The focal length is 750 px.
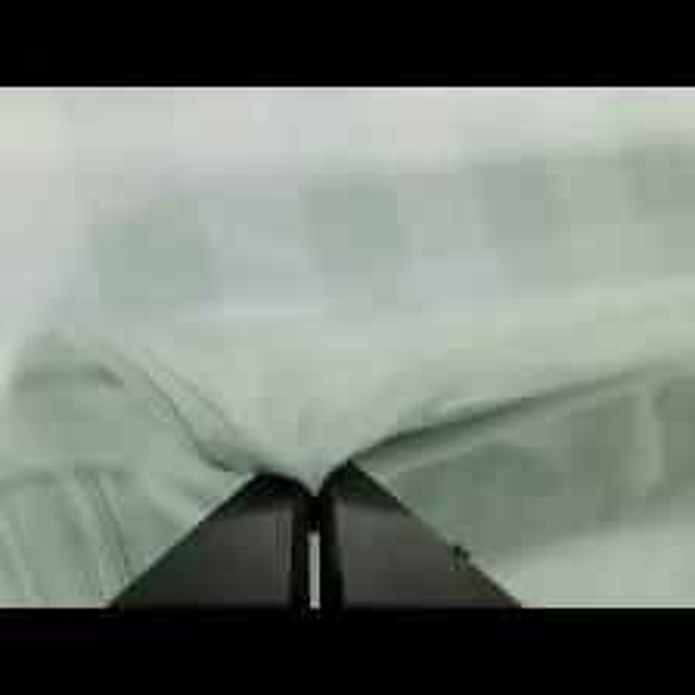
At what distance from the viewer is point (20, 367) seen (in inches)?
9.62

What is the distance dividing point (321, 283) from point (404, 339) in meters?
0.040

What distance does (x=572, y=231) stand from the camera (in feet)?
1.080

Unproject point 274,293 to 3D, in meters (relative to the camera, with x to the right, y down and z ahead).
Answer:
(-0.018, -0.025, 0.280)

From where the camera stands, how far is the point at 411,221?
30.3 cm

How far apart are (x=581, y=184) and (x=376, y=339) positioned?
127mm

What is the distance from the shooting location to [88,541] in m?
0.245

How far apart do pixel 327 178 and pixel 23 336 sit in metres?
0.128

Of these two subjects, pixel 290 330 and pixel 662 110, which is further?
pixel 662 110

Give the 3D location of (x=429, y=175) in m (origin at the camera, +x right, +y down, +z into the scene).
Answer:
(0.044, -0.077, 0.310)

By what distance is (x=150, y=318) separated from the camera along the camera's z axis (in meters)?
0.263

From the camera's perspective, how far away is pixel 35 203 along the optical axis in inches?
10.05

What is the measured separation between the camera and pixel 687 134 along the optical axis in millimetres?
363

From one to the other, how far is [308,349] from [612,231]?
0.157 metres

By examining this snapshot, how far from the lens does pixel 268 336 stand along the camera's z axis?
10.90 inches

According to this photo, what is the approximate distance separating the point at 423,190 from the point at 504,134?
2.02 inches

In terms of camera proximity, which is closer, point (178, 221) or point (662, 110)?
point (178, 221)

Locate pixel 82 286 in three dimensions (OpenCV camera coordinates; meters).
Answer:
(-0.083, -0.025, 0.257)

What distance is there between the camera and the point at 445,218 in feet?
1.013

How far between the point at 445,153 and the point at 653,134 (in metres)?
0.116

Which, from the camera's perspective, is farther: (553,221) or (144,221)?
(553,221)
